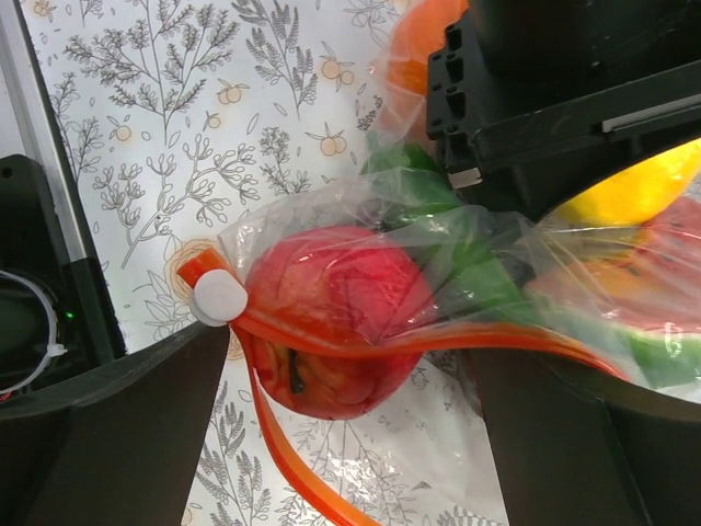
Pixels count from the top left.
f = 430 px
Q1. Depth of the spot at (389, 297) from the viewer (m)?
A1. It's about 0.142m away.

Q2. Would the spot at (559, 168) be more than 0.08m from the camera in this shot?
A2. Yes

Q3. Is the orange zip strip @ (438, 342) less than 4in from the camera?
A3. No

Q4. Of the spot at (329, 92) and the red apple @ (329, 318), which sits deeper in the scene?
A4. It would be the spot at (329, 92).

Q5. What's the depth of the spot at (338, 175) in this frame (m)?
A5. It's roughly 0.252m from the lens.

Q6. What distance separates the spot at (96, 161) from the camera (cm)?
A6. It's about 25.4cm away.

